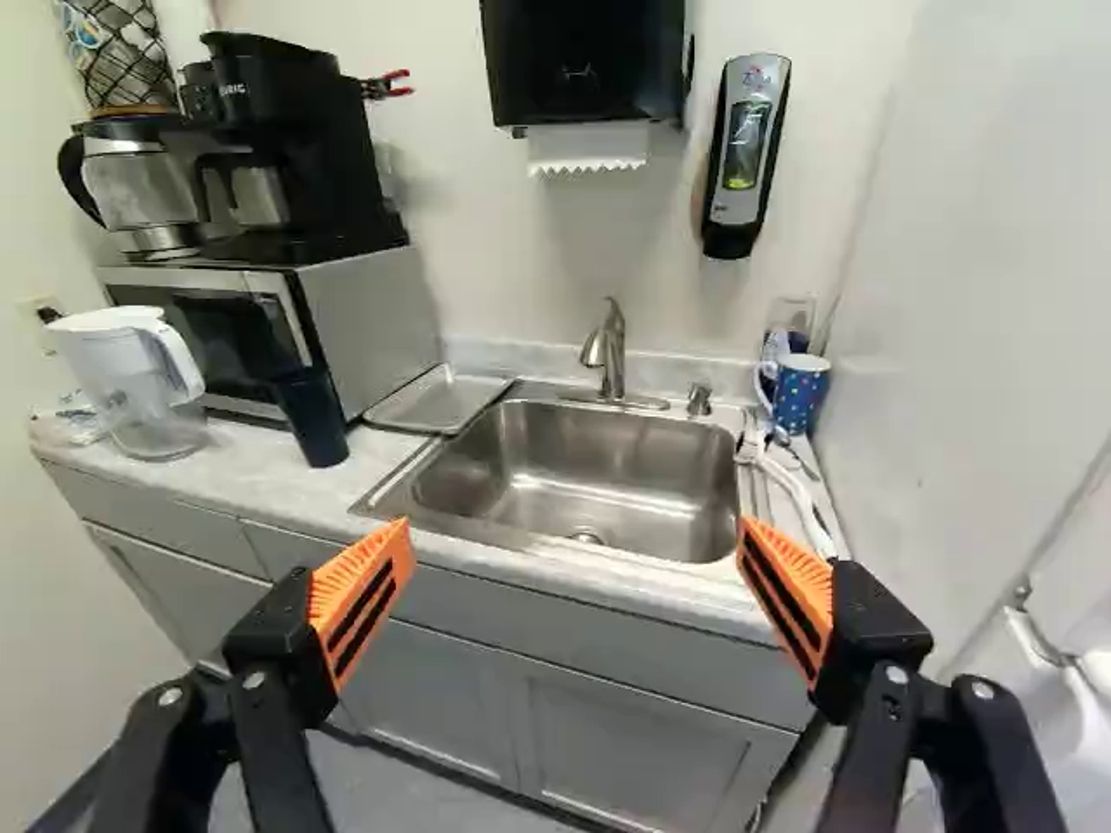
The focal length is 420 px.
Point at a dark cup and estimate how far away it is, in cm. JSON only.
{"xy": [309, 415], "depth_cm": 70.8}
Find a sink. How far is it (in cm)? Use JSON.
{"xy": [582, 474], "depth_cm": 95.8}
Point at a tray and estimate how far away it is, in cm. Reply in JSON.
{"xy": [436, 400], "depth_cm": 93.8}
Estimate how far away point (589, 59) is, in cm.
56.6
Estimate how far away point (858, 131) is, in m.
0.667
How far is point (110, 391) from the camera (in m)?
0.697
